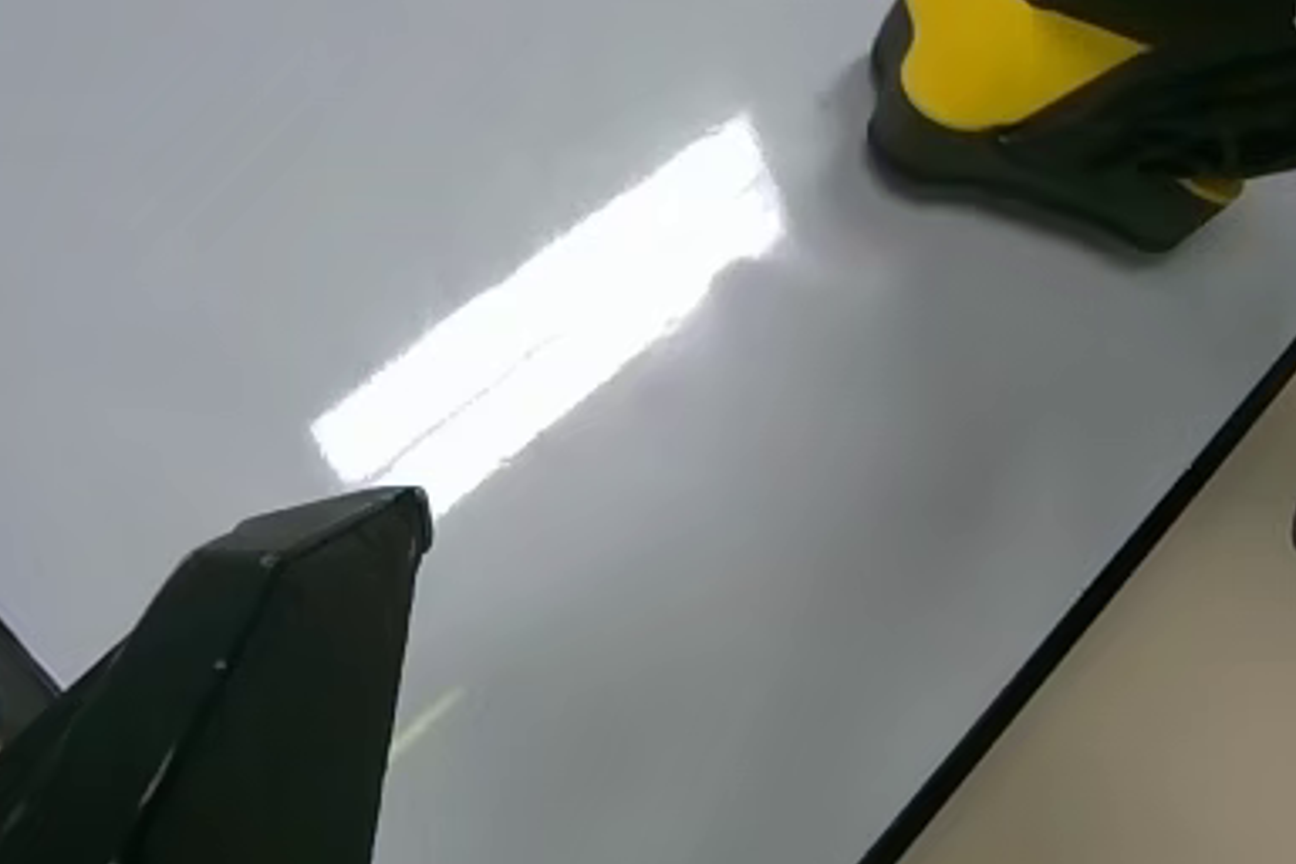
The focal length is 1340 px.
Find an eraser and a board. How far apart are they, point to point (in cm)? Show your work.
Eraser: pixel (980, 62), depth ≈ 23.5 cm
Board: pixel (356, 116), depth ≈ 21.3 cm
Gap in the image plane ≈ 10.5 cm
Depth gap = 23.5 - 21.3 = 2.2 cm
Distance = sqrt(gap in the image plane^2 + depth gap^2) = sqrt(10.5^2 + 2.2^2) = 10.7 cm
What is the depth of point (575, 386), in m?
0.212
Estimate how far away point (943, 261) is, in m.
0.247
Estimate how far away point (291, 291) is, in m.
0.200
